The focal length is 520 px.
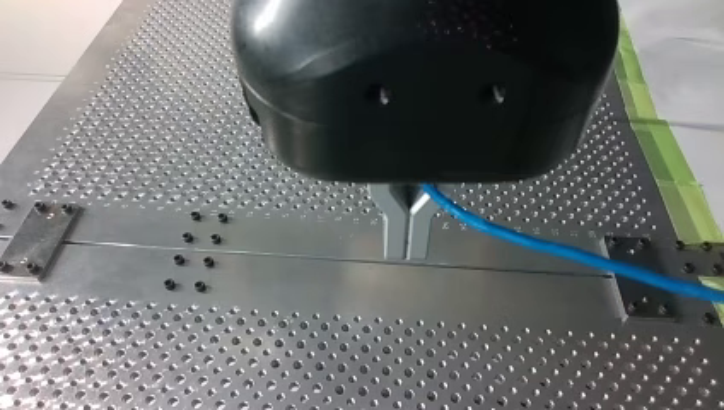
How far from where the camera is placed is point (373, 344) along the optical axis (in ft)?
1.577

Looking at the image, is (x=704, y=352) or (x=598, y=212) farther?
(x=598, y=212)

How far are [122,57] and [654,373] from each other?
0.792 meters

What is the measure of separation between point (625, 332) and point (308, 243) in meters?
0.325

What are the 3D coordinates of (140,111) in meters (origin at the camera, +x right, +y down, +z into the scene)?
(-0.302, -0.146, 0.693)

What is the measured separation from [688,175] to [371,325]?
44.3 centimetres

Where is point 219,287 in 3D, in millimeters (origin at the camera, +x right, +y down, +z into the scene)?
(-148, 66, 517)

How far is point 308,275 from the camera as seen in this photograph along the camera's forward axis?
52.8cm

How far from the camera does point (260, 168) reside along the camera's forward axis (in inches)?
24.74

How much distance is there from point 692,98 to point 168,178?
0.724m

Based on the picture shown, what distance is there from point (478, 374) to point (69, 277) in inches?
16.14

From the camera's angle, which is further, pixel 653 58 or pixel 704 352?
pixel 653 58

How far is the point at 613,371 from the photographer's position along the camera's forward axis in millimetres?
469

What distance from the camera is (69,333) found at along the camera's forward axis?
48.1cm

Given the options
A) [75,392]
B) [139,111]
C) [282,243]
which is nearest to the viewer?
[75,392]

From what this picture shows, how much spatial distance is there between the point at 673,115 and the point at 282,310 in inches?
23.26

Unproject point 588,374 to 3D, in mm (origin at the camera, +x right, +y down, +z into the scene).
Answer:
(198, 138, 467)

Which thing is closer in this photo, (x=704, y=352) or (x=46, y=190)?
(x=704, y=352)

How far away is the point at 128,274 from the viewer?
52.5cm

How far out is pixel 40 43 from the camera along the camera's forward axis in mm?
824

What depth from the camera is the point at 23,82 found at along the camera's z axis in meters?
0.761

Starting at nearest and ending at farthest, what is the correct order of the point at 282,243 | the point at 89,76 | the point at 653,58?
the point at 282,243, the point at 89,76, the point at 653,58

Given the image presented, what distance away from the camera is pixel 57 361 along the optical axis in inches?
18.24
